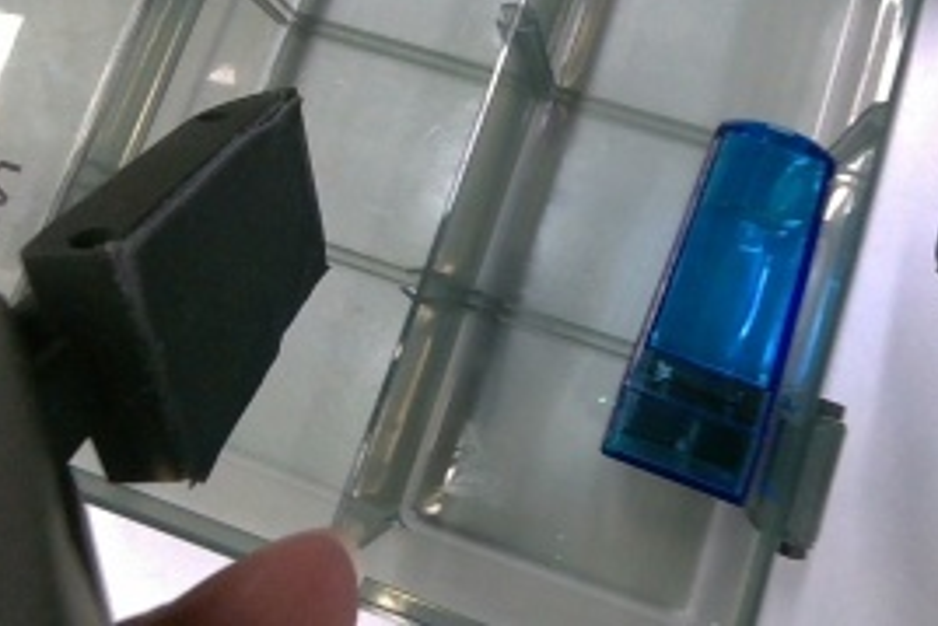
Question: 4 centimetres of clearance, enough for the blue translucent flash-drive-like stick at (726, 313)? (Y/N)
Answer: Y

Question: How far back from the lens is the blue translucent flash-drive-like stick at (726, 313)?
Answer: I'd estimate 10.9 centimetres.

